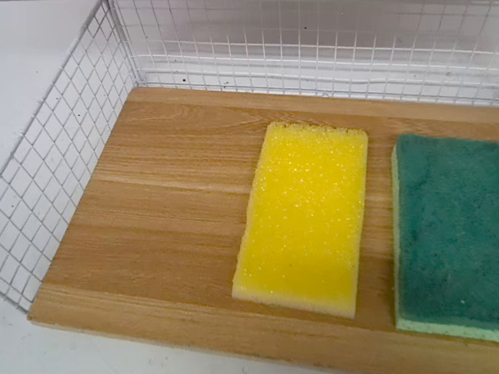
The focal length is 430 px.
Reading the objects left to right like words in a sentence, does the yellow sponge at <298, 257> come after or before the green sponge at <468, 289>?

Before

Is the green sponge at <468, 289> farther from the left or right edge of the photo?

Left

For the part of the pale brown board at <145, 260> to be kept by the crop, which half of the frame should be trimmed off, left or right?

Right

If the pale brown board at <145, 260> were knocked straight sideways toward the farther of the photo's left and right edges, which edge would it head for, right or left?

Right

